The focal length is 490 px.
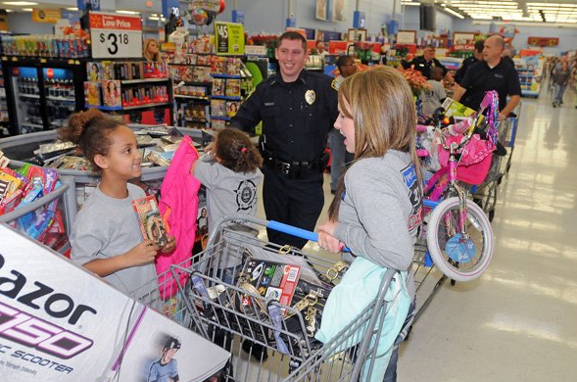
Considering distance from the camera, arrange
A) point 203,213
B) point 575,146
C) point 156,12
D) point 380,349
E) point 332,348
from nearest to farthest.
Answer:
1. point 332,348
2. point 380,349
3. point 203,213
4. point 575,146
5. point 156,12

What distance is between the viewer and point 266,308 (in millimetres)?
1391

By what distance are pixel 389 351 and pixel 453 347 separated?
5.51ft

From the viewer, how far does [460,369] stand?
9.42 feet

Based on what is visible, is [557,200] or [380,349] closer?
[380,349]

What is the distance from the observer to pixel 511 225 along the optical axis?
208 inches

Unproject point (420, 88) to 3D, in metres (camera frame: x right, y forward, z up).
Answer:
(1.52, 5.60, 1.18)

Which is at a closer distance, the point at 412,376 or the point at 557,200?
the point at 412,376

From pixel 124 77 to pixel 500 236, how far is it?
16.3 feet

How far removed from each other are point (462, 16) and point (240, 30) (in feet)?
107

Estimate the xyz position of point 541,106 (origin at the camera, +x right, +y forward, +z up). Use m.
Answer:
(9.39, 18.05, 3.15)

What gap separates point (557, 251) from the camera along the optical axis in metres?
4.66

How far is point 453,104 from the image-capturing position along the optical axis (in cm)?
458

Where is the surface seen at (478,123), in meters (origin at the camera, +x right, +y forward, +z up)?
(1.36, 3.48, 0.48)

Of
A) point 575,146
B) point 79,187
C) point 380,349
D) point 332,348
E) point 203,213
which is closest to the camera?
point 332,348

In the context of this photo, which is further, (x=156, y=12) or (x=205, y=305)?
(x=156, y=12)

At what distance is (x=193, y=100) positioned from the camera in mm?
9408

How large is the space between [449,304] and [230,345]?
86.6 inches

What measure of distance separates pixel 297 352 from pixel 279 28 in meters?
17.7

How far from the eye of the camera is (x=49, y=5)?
18.9 m

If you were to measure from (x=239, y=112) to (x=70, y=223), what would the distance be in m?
1.53

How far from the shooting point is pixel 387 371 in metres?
1.93

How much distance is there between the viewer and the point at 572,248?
4.74 m
